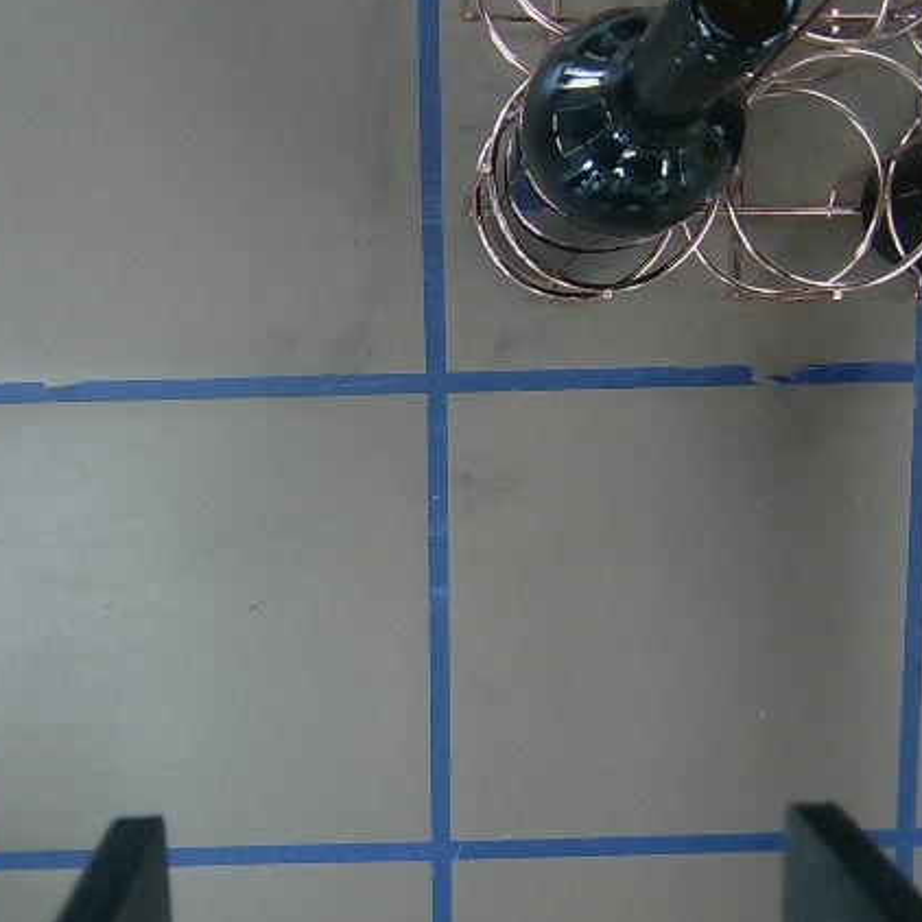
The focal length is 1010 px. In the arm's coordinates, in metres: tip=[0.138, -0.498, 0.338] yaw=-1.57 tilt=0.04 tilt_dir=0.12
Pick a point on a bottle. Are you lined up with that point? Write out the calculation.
Bottle: pixel (630, 143)
Spot straight below the gripper: (424, 541)
Offset right in the picture ≈ 0.059 m
Offset up in the picture ≈ 0.144 m
Picture right, in the arm's axes = (cos(yaw), sin(yaw)) = (cos(-1.57), sin(-1.57)) = (0.001, -1.000)
Picture up, in the arm's axes = (-sin(yaw), cos(yaw)) = (1.000, 0.001)
Move = offset right · picture right + offset up · picture up = 0.059 · (0.001, -1.000) + 0.144 · (1.000, 0.001) = (0.144, -0.059) m
New position = tip + move = (0.138, -0.498) + (0.144, -0.059) = (0.282, -0.557) m
Length of the move = √(0.144² + (-0.059)²) = 0.156 m
Lined up (within 0.02 m)? 0.156 ≥ 0.02, so no
